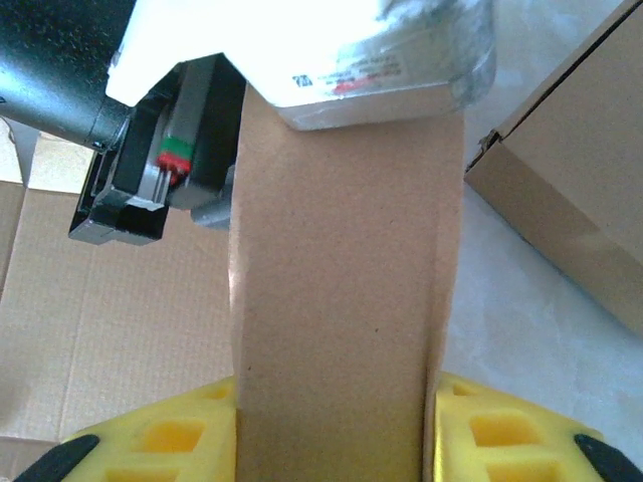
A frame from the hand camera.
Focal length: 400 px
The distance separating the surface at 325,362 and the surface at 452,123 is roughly 5.5 centimetres.
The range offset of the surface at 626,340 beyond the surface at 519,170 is 3.4 centimetres.
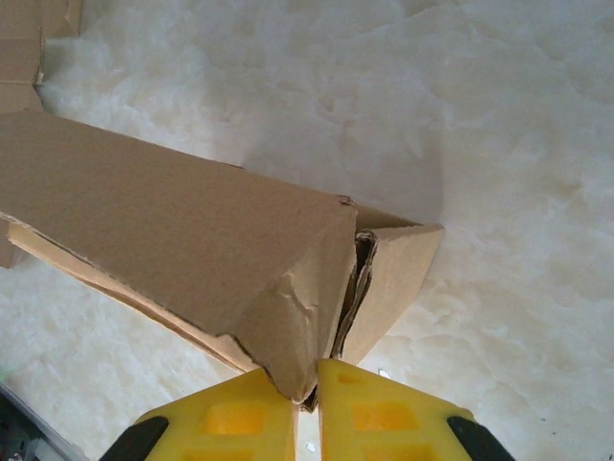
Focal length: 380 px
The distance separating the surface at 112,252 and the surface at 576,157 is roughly 22.8 centimetres.
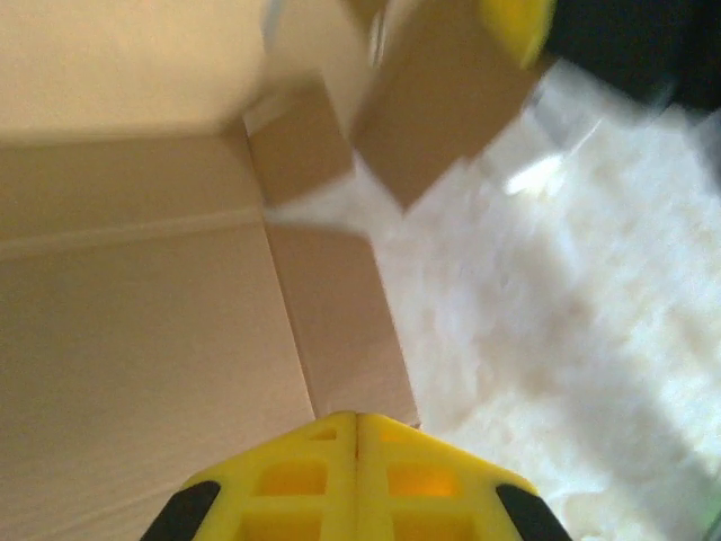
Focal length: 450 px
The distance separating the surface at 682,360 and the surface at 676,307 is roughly 4.3 centimetres.
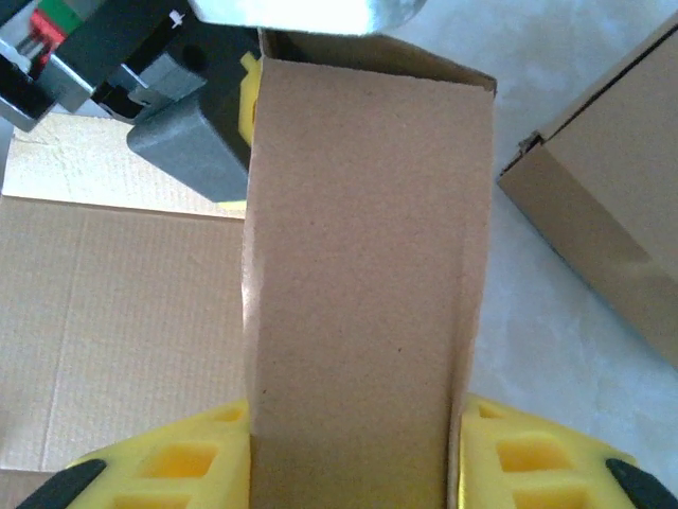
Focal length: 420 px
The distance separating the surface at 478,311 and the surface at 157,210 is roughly 20.0 centimetres.
